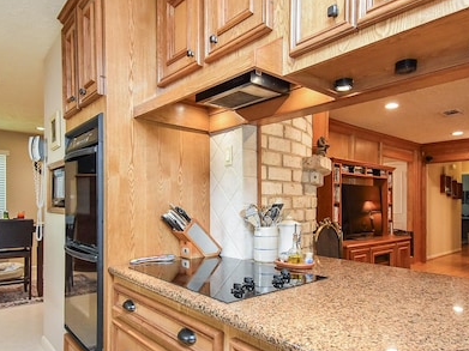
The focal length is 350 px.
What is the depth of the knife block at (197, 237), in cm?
197.5
